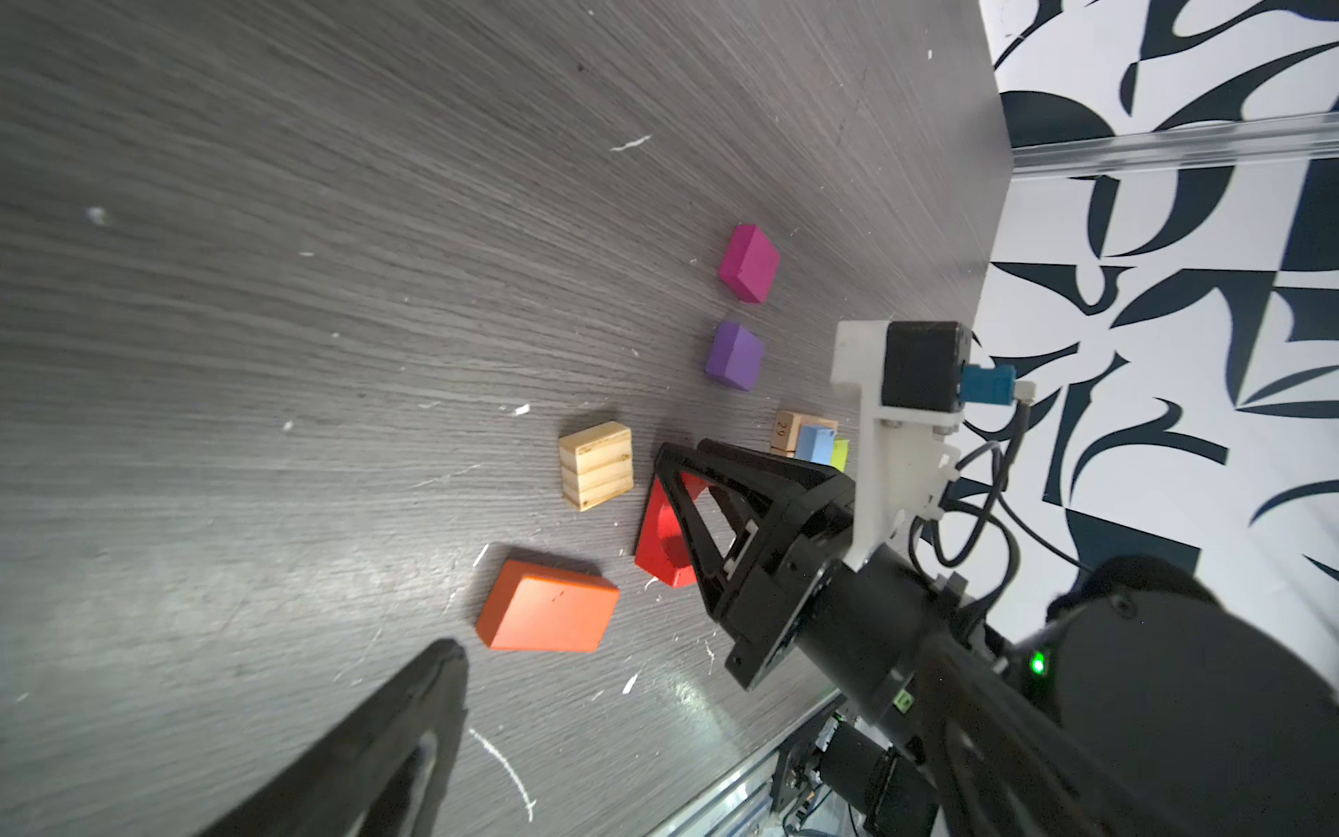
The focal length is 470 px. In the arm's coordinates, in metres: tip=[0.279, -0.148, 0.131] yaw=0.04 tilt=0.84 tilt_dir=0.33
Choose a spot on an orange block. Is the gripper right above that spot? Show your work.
Orange block: at (546, 608)
Going straight down, the gripper lands at: (444, 487)
Offset right in the image ~ 0.030 m
Offset up in the image ~ -0.059 m
Image right, in the arm's axes = (cos(yaw), sin(yaw)) = (cos(0.04), sin(0.04)) = (0.999, 0.040)
Image up, in the arm's axes = (-sin(yaw), cos(yaw)) = (-0.040, 0.999)
Move = offset right * image right + offset up * image up = 0.030 * (0.999, 0.040) + (-0.059) * (-0.040, 0.999) = (0.032, -0.058) m
Target = tip + move = (0.279, -0.148) + (0.032, -0.058) = (0.311, -0.206) m
Length of the move = sqrt(0.032**2 + (-0.058)**2) = 0.066 m
Lined up (within 0.02 m)? 0.066 >= 0.02, so no
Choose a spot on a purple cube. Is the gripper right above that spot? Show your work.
Purple cube: at (736, 350)
Going straight down, the gripper lands at: (444, 487)
Offset right in the image ~ 0.154 m
Offset up in the image ~ 0.032 m
Image right, in the arm's axes = (cos(yaw), sin(yaw)) = (cos(0.04), sin(0.04)) = (0.999, 0.040)
Image up, in the arm's axes = (-sin(yaw), cos(yaw)) = (-0.040, 0.999)
Move = offset right * image right + offset up * image up = 0.154 * (0.999, 0.040) + 0.032 * (-0.040, 0.999) = (0.153, 0.038) m
Target = tip + move = (0.279, -0.148) + (0.153, 0.038) = (0.432, -0.110) m
Length of the move = sqrt(0.153**2 + 0.038**2) = 0.158 m
Lined up (within 0.02 m)? 0.158 >= 0.02, so no
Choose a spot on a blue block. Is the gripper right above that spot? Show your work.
Blue block: at (816, 443)
Going straight down, the gripper lands at: (444, 487)
Offset right in the image ~ 0.234 m
Offset up in the image ~ -0.037 m (measured parallel to the ground, though from here the point appears above the landing spot)
Image right, in the arm's axes = (cos(yaw), sin(yaw)) = (cos(0.04), sin(0.04)) = (0.999, 0.040)
Image up, in the arm's axes = (-sin(yaw), cos(yaw)) = (-0.040, 0.999)
Move = offset right * image right + offset up * image up = 0.234 * (0.999, 0.040) + (-0.037) * (-0.040, 0.999) = (0.235, -0.028) m
Target = tip + move = (0.279, -0.148) + (0.235, -0.028) = (0.514, -0.176) m
Length of the move = sqrt(0.235**2 + (-0.028)**2) = 0.237 m
Lined up (within 0.02 m)? 0.237 >= 0.02, so no
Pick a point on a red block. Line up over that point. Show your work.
Red block: at (662, 547)
Going straight down, the gripper lands at: (444, 487)
Offset right in the image ~ 0.096 m
Offset up in the image ~ -0.059 m
Image right, in the arm's axes = (cos(yaw), sin(yaw)) = (cos(0.04), sin(0.04)) = (0.999, 0.040)
Image up, in the arm's axes = (-sin(yaw), cos(yaw)) = (-0.040, 0.999)
Move = offset right * image right + offset up * image up = 0.096 * (0.999, 0.040) + (-0.059) * (-0.040, 0.999) = (0.098, -0.055) m
Target = tip + move = (0.279, -0.148) + (0.098, -0.055) = (0.377, -0.203) m
Length of the move = sqrt(0.098**2 + (-0.055)**2) = 0.112 m
Already lined up (within 0.02 m)? 0.112 >= 0.02, so no
